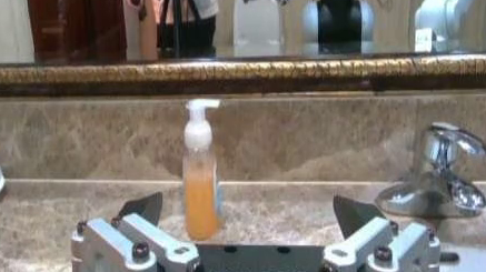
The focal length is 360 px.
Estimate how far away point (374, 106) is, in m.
0.59
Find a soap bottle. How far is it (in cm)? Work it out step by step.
Location: (199, 187)
Edge pixels: (182, 170), (216, 169)
Apparent span = sqrt((216 - 182)**2 + (170 - 169)**2) = 34 px
True span ~ 4.8 cm
Distance from the camera = focal length * true span / apparent span = 360 * 4.8 / 34 = 50.8 cm
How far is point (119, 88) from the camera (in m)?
0.63
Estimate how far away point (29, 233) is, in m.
0.55
